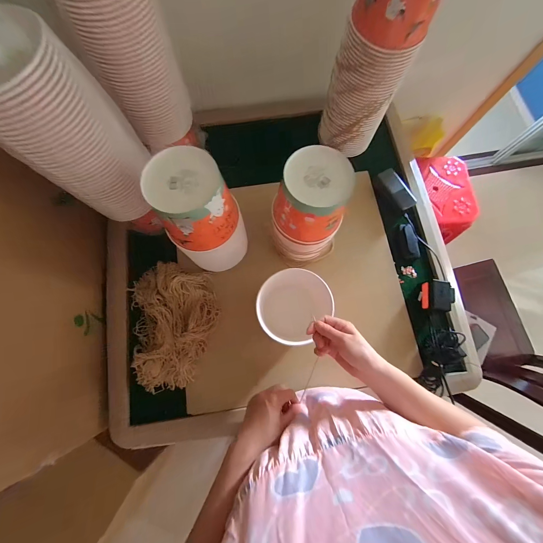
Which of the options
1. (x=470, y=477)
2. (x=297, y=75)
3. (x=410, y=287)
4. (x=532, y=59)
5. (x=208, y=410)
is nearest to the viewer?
(x=470, y=477)

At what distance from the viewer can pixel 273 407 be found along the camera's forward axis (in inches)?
15.14

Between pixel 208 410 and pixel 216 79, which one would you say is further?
pixel 216 79

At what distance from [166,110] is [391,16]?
46.7cm

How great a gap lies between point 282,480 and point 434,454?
0.561 ft

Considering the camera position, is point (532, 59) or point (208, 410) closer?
point (208, 410)

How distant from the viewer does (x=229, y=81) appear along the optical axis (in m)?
0.79

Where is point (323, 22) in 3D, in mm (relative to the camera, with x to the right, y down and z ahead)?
(146, -701, 686)

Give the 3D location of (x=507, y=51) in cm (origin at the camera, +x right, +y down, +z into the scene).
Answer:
(79.5, -74.0, 82.0)

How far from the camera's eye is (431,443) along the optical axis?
286 mm

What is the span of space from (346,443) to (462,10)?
4.321ft

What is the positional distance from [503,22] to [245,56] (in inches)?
33.00

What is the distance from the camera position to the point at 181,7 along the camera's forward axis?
0.66 meters

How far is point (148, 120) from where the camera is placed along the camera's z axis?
0.54m

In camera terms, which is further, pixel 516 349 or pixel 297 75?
pixel 516 349

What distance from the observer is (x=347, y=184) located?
0.45 m

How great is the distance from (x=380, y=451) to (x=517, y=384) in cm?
92.5

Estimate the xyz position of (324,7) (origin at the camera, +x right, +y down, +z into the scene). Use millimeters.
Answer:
(146, -723, 667)

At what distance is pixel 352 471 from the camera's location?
10.72 inches

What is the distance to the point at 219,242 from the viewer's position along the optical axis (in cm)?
49.3

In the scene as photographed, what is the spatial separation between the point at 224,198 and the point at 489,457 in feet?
1.56

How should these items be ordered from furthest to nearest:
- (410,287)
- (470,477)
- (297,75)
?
1. (297,75)
2. (410,287)
3. (470,477)

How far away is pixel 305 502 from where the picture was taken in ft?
0.81
